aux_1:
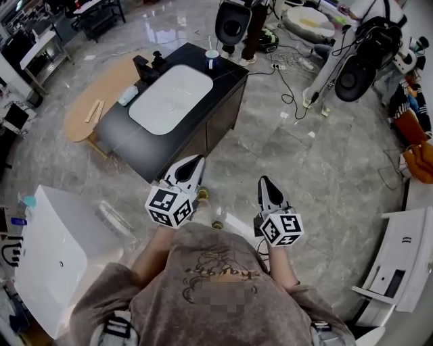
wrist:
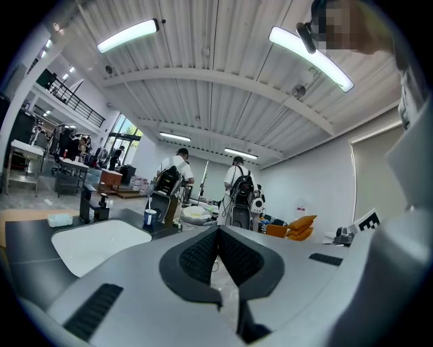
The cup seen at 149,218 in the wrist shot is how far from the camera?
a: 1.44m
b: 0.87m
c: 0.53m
c
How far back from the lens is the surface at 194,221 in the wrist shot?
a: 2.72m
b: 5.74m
a
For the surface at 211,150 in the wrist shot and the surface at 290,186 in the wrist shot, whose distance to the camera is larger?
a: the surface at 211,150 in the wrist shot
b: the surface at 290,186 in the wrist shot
a
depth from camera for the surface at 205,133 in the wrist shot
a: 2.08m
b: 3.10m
b
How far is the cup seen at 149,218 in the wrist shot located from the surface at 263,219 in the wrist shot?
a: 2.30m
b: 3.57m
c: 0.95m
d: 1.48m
b
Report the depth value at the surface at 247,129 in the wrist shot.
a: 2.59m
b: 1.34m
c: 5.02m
a
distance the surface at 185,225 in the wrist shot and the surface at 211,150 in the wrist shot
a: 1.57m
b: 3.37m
b
